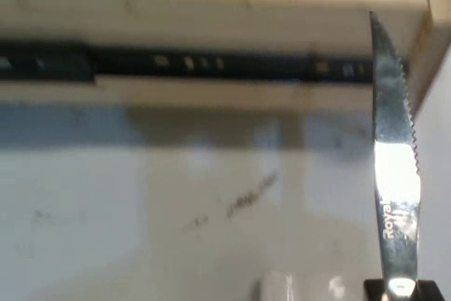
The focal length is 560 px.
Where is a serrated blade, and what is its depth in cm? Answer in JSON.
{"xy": [394, 173], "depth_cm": 18.7}
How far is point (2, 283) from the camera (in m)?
0.334
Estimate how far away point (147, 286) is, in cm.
34.2
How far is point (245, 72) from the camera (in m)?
0.340
